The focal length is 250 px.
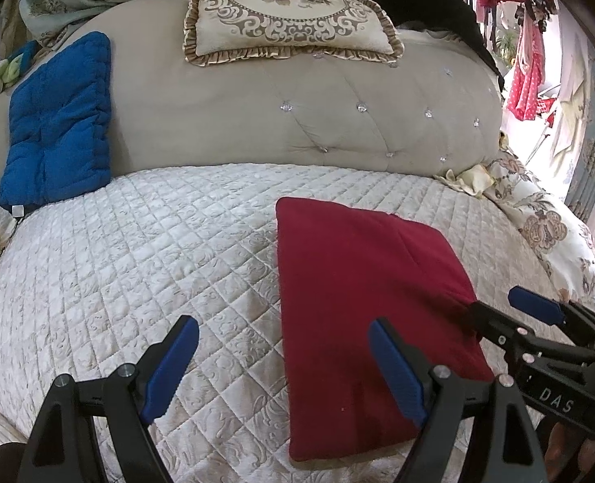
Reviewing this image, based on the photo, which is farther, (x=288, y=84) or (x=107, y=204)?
(x=288, y=84)

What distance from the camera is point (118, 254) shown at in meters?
0.287

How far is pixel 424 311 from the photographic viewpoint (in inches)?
7.01

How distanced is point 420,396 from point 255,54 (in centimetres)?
56.7

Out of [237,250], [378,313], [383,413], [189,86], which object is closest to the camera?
[383,413]

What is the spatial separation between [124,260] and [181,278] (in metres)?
0.104

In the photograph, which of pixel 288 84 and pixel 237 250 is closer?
pixel 237 250

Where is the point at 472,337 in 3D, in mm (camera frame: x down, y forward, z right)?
(76, 158, 147)

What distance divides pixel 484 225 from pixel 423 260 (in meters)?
0.312

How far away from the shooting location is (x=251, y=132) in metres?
0.492

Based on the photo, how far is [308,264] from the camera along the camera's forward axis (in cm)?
21.9

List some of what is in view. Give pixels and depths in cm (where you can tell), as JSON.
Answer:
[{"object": "embroidered pillow", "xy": [289, 14]}, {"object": "blue cushion", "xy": [57, 124]}, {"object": "padded headboard", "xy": [293, 108], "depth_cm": 46.3}]

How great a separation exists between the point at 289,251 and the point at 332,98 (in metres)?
0.379

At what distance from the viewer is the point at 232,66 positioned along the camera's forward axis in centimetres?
41.9

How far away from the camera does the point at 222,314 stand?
0.764ft

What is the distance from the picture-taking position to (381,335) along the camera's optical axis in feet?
0.314

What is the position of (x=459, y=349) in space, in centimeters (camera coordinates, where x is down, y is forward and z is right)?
(8.2, 15.2, 12.8)

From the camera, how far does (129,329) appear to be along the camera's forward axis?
0.204m
